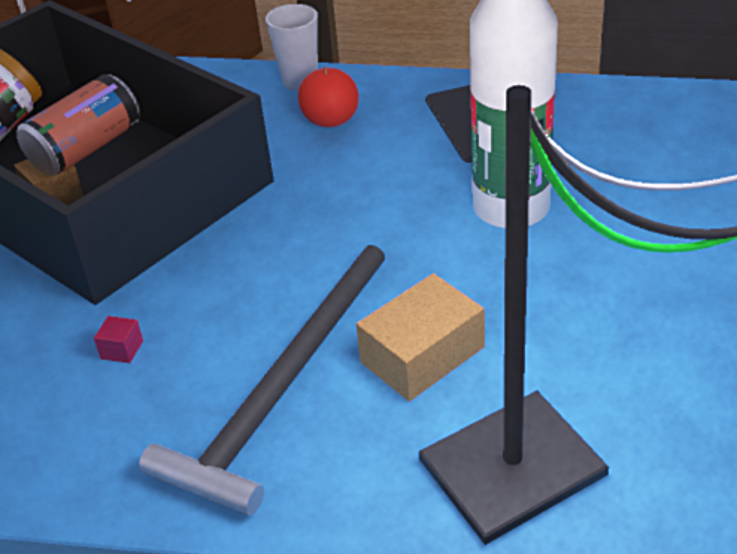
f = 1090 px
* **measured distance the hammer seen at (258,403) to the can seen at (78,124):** 41.2 cm
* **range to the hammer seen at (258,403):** 100.1 cm
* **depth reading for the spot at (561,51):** 284.5 cm
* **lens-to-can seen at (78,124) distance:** 121.1 cm
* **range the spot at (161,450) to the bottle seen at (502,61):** 48.2 cm
